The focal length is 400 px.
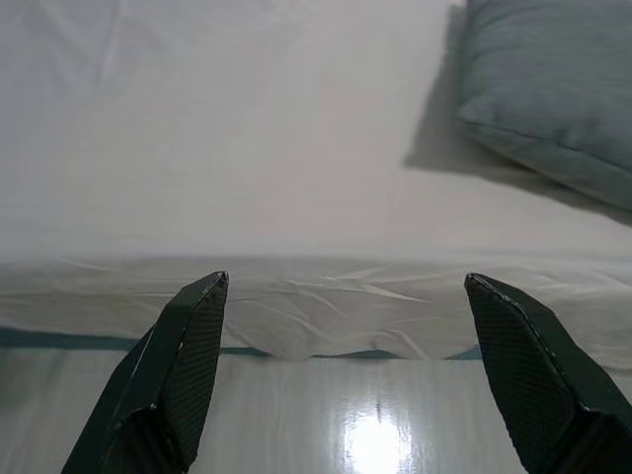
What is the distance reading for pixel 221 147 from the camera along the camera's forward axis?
0.426 m

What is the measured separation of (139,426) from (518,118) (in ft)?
1.132

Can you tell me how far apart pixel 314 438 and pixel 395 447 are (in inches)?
5.32

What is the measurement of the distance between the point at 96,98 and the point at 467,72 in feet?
1.354

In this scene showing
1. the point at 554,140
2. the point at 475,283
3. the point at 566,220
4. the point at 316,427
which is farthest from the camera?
the point at 316,427

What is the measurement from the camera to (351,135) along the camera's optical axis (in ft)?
1.403

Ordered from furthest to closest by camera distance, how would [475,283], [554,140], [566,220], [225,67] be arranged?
1. [225,67]
2. [566,220]
3. [554,140]
4. [475,283]

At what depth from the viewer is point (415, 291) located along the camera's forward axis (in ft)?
1.275

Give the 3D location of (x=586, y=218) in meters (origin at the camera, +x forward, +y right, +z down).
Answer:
(0.390, 0.263, -0.013)

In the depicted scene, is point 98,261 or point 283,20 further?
point 283,20

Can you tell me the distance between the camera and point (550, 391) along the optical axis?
73 millimetres

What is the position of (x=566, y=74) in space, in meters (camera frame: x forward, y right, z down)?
(0.320, 0.200, -0.125)

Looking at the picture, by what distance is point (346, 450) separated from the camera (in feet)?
2.187

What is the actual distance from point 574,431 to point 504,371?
0.024 meters

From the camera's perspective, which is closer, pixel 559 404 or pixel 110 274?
pixel 559 404

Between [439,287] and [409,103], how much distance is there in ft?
0.678

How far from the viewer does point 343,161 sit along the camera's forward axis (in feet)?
1.352

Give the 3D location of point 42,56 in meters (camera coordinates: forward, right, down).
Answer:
(0.526, -0.353, -0.228)

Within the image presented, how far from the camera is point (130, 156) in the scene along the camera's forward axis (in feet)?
1.409

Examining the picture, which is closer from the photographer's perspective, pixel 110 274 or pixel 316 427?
pixel 110 274

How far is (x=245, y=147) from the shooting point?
0.425 m

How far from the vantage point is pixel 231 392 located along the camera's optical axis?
28.12 inches
